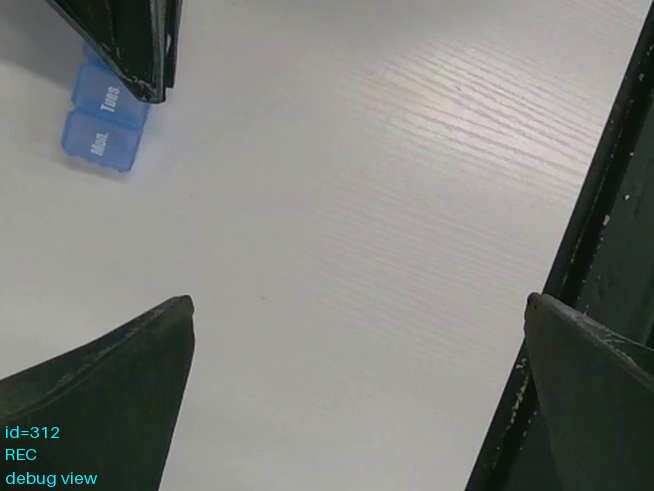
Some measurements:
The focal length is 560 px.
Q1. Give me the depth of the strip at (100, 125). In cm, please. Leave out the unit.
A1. 33.3

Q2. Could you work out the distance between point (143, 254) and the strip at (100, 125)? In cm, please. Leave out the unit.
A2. 7.9

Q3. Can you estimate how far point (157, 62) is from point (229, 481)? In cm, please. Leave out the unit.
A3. 25.3

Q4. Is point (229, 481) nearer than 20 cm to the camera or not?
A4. no

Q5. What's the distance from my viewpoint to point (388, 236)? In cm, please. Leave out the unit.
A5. 35.7

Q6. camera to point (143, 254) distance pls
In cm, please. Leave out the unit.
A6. 35.4

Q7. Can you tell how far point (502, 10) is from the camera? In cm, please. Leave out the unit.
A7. 35.5

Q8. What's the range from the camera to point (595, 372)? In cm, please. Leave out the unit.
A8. 9.8

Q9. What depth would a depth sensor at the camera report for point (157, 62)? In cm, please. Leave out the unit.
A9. 29.5

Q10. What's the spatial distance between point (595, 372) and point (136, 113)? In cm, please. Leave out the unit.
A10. 30.2

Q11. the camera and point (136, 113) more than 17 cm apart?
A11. yes

